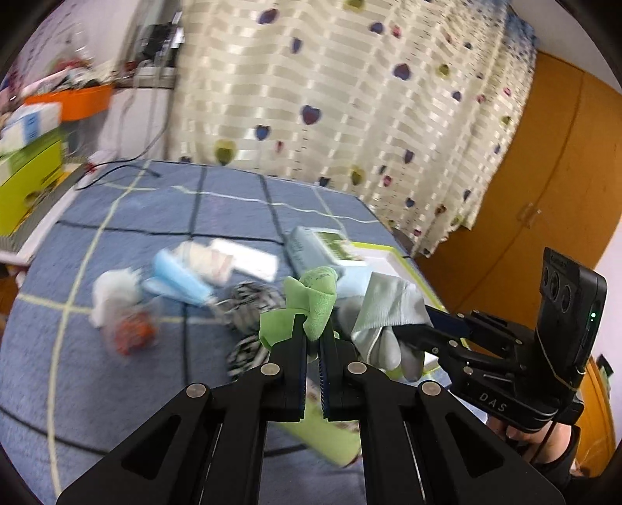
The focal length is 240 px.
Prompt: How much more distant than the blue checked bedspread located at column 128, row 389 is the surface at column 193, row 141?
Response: Approximately 375 mm.

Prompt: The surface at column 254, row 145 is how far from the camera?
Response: Approximately 590 mm.

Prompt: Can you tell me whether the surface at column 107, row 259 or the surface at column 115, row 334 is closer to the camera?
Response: The surface at column 115, row 334.

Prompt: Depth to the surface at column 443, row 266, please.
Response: Approximately 1120 mm.

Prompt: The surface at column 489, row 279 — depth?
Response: Approximately 893 mm.

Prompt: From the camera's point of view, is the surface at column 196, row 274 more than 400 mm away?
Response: No.

